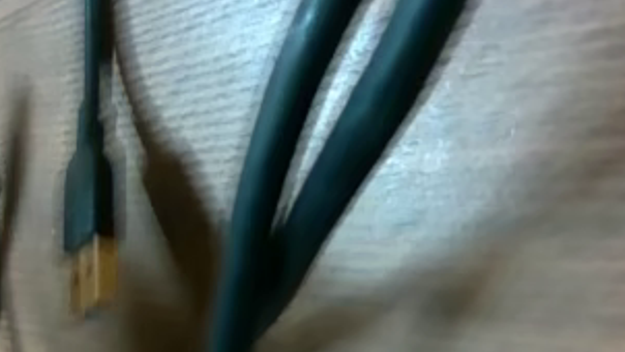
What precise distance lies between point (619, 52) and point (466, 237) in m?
0.029

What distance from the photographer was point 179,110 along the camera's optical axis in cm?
12.6

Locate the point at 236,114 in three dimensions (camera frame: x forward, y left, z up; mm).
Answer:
(117, 13, 10)

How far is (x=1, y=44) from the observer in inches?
6.42

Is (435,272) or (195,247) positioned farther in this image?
(195,247)

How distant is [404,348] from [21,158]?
110 mm

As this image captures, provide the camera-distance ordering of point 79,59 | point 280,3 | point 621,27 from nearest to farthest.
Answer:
point 621,27
point 280,3
point 79,59

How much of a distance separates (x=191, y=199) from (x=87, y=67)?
0.131ft

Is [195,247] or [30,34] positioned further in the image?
[30,34]

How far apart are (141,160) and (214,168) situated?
20mm

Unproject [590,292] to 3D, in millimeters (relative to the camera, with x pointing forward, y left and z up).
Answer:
(84, -34, -14)

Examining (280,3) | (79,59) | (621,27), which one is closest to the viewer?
(621,27)

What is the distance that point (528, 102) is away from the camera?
8.8 centimetres

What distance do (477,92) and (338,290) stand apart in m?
0.037

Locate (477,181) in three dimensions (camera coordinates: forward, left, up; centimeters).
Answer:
(9.2, -2.2, -0.1)

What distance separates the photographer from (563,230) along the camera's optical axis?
8.6cm

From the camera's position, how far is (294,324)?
11.3 cm

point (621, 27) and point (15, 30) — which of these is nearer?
point (621, 27)

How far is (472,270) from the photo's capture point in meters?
0.093

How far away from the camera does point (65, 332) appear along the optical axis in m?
0.157

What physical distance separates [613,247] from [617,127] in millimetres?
14

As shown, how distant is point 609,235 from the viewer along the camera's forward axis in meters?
0.083

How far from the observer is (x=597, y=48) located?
8.3 centimetres
